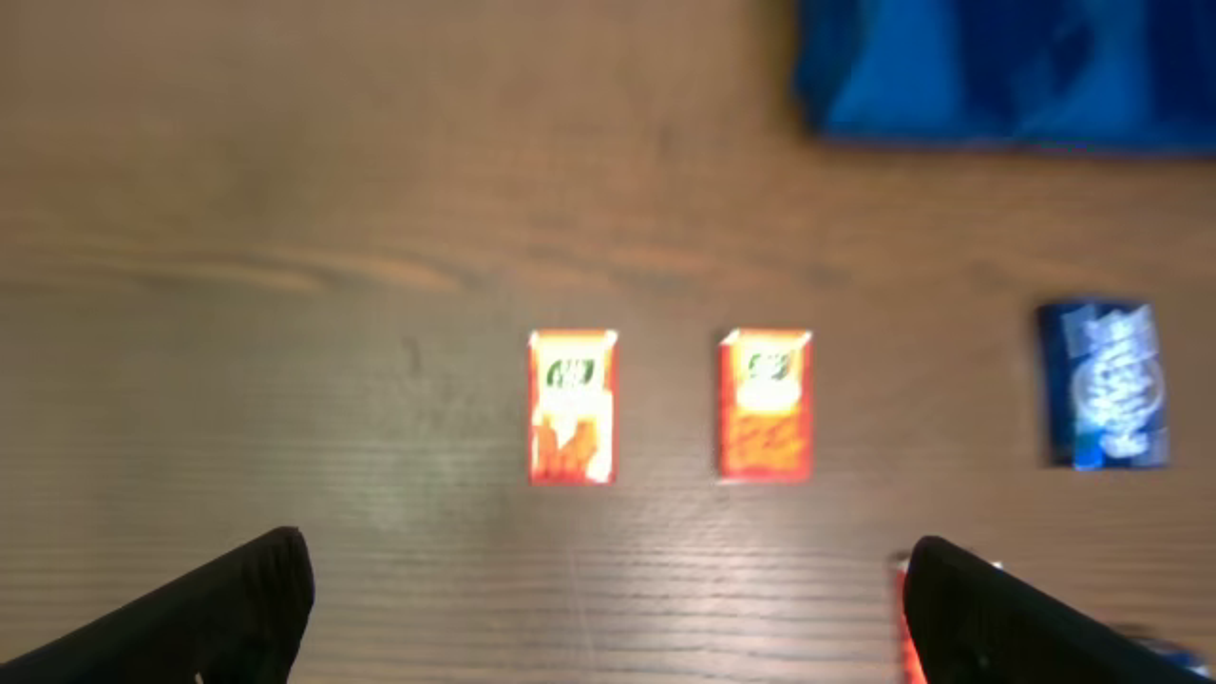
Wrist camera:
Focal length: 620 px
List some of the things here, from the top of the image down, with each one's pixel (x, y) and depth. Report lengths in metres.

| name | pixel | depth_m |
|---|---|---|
| blue plastic bag | [1068, 75] | 0.282 |
| red orange packet | [572, 373] | 0.263 |
| blue packet | [1104, 384] | 0.268 |
| red orange packet | [766, 424] | 0.266 |

